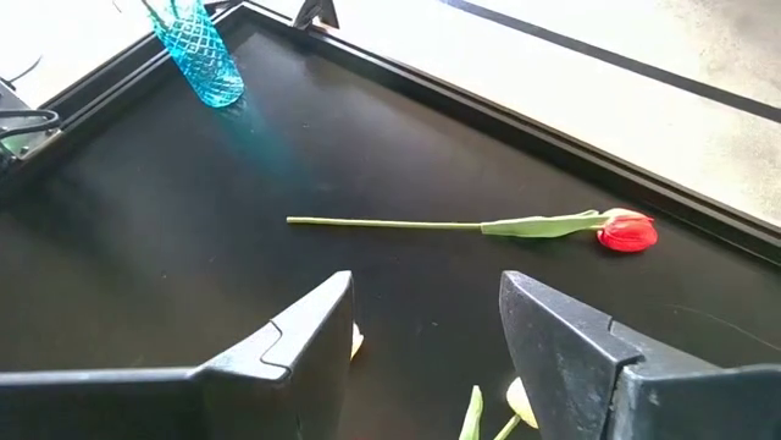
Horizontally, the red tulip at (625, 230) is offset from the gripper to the right.
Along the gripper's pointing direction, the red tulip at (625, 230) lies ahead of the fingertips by 216 millimetres.
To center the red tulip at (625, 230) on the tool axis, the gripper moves 182 millimetres right and 70 millimetres down.
